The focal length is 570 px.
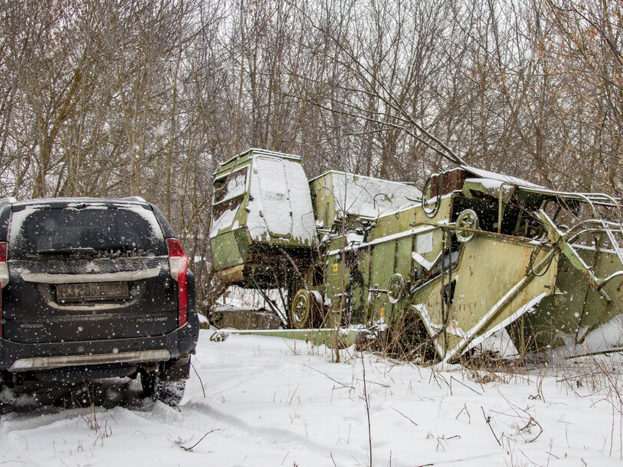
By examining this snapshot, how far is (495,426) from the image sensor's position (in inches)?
153

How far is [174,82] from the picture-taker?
12.1 meters

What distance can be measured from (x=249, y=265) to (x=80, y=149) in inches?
196

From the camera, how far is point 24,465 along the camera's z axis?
3486mm

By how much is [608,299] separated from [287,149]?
8965 millimetres

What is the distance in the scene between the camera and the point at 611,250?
665cm

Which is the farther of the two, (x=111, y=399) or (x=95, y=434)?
(x=111, y=399)

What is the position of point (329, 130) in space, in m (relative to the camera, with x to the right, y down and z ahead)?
(0.54, -3.04, 16.92)

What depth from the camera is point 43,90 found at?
41.3 feet

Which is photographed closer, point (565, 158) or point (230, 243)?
point (230, 243)

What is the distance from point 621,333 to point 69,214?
5.95 m

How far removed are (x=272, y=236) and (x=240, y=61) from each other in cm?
630

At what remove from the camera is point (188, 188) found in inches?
623

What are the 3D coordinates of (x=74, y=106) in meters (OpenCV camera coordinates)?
(-5.26, -2.82, 12.83)

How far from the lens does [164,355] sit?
444 cm

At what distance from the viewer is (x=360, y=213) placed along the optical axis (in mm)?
9763

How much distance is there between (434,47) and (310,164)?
5379 millimetres

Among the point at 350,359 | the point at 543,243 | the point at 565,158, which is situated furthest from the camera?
the point at 565,158

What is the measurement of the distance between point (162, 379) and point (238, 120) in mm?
9613

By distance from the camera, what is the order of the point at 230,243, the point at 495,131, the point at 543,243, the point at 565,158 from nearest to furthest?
the point at 543,243, the point at 230,243, the point at 565,158, the point at 495,131

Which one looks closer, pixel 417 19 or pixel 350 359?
pixel 350 359

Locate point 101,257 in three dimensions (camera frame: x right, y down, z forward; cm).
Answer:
(-159, 18, 436)

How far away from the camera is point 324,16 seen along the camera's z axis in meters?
15.6
